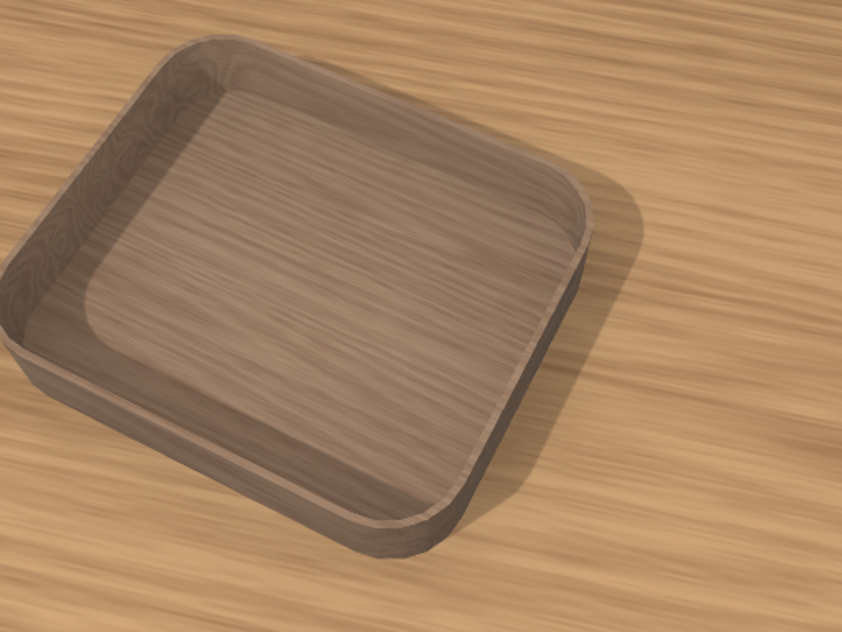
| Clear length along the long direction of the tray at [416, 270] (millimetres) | 131 |
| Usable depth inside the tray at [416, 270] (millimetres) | 24 |
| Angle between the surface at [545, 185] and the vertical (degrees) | 0 |
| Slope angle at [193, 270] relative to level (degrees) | 0 |
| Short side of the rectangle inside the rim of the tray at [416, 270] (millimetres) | 111 |
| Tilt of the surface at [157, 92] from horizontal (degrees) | 90 |
